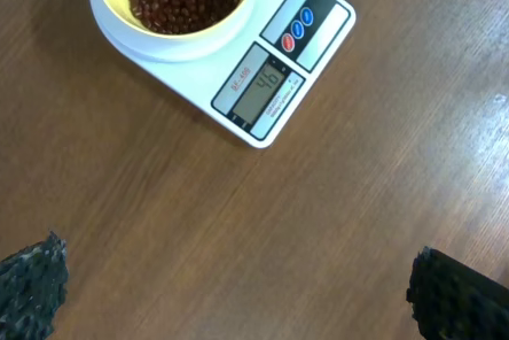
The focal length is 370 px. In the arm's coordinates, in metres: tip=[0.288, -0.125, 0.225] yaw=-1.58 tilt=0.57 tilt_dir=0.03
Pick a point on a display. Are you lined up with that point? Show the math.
Display: at (268, 80)
Spot straight below the gripper: (248, 203)
Gap right in the picture ≈ 0.016 m
Gap up in the picture ≈ 0.104 m
Picture right, in the arm's axes = (cos(yaw), sin(yaw)) = (cos(-1.58), sin(-1.58)) = (-0.009, -1.000)
Picture up, in the arm's axes = (-sin(yaw), cos(yaw)) = (1.000, -0.009)
Move = gap right · picture right + gap up · picture up = 0.016 · (-0.009, -1.000) + 0.104 · (1.000, -0.009) = (0.104, -0.017) m
New position = tip + move = (0.288, -0.125) + (0.104, -0.017) = (0.392, -0.142) m
Distance to move = √(0.104² + (-0.017)²) = 0.105 m
Lined up (within 0.02 m)? 0.105 ≥ 0.02, so no
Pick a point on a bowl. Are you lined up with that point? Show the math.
Bowl: at (183, 51)
Spot straight below the gripper: (248, 203)
Gap right in the picture ≈ -0.051 m
Gap up in the picture ≈ 0.120 m
Picture right, in the arm's axes = (cos(yaw), sin(yaw)) = (cos(-1.58), sin(-1.58)) = (-0.009, -1.000)
Picture up, in the arm's axes = (-sin(yaw), cos(yaw)) = (1.000, -0.009)
Move = gap right · picture right + gap up · picture up = -0.051 · (-0.009, -1.000) + 0.120 · (1.000, -0.009) = (0.120, 0.050) m
New position = tip + move = (0.288, -0.125) + (0.120, 0.050) = (0.408, -0.075) m
Distance to move = √(0.120² + 0.050²) = 0.130 m
Lined up (within 0.02 m)? 0.130 ≥ 0.02, so no
